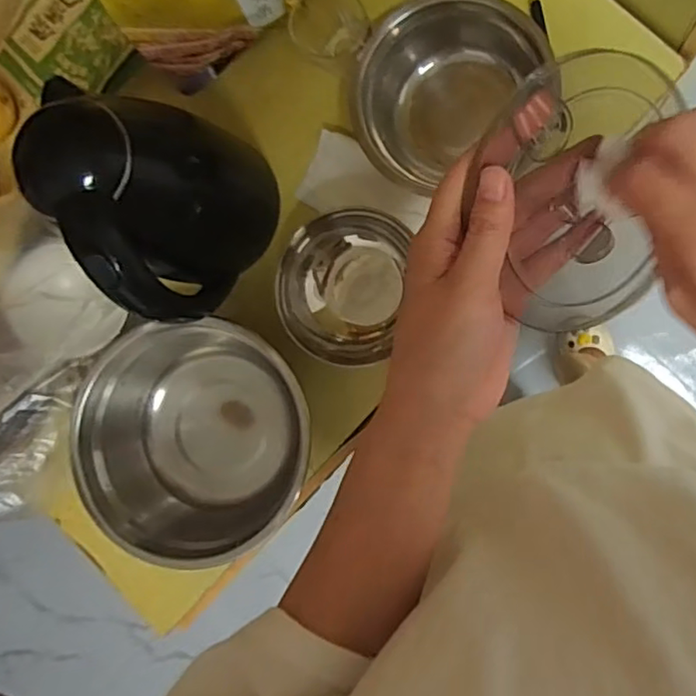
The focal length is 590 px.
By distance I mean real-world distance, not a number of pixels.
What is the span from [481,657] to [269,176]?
0.516m

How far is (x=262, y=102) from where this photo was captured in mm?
657

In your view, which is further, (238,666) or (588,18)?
(588,18)

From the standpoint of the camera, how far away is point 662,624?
0.769ft

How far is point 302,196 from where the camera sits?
2.093 feet

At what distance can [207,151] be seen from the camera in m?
0.593

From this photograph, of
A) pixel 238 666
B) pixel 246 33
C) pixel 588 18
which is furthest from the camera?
pixel 246 33

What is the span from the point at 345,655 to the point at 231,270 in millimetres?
417

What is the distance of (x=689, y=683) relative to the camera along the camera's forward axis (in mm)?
211

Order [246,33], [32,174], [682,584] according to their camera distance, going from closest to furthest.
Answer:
[682,584] < [32,174] < [246,33]

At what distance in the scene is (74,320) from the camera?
0.546 m

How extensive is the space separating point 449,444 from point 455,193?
0.403ft

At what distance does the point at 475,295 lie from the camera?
9.97 inches

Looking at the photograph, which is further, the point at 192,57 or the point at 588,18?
the point at 192,57

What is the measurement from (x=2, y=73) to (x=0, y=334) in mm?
307

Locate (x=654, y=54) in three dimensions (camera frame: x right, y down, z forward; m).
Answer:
(0.308, -0.295, 0.522)

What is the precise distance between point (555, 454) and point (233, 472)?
1.130ft

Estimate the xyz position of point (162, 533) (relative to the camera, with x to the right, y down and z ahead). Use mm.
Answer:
(-156, 164, 602)

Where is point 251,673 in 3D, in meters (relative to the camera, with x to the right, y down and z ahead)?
(-0.041, 0.155, 0.317)

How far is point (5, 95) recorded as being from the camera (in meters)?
0.706

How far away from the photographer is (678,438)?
420mm

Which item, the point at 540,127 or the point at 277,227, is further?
the point at 277,227

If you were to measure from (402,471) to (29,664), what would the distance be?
1.922 m
